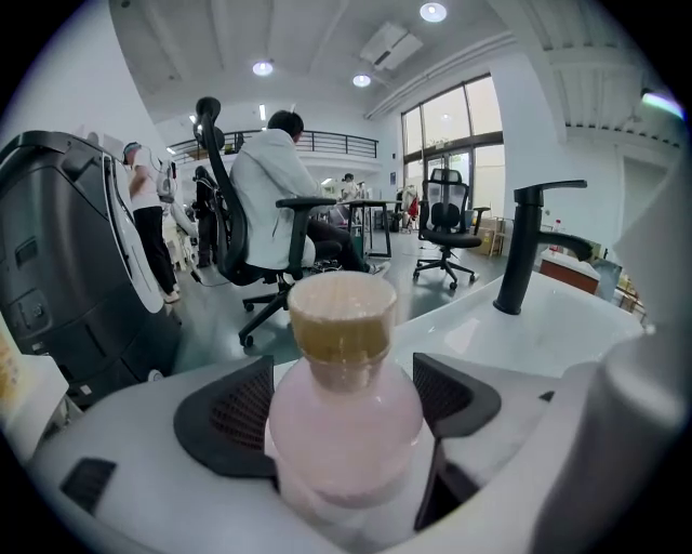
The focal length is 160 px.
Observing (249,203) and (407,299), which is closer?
(249,203)

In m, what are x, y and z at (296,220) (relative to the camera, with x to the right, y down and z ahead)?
(-0.180, -0.219, 0.592)

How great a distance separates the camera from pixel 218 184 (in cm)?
46.4

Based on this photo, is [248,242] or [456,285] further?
[456,285]

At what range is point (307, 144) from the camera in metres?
4.523

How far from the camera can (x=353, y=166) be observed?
516.6cm

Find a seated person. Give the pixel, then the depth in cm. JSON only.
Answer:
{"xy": [262, 173], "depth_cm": 53.1}

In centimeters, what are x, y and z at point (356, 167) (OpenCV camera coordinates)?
(42.9, -396.4, 522.1)

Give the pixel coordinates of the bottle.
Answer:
[343, 411]

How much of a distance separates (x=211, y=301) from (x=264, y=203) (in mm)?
1175

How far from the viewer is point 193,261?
8.370 ft

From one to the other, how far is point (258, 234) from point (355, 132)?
6.549m

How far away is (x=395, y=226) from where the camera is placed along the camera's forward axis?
5405mm

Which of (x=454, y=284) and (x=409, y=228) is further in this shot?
(x=409, y=228)

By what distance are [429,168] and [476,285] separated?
452.1 centimetres

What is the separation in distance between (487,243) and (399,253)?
1.763 meters

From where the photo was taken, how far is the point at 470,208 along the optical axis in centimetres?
333.9

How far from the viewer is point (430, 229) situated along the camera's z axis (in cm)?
165.3

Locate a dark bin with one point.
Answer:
(64,260)

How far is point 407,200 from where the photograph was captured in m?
4.629
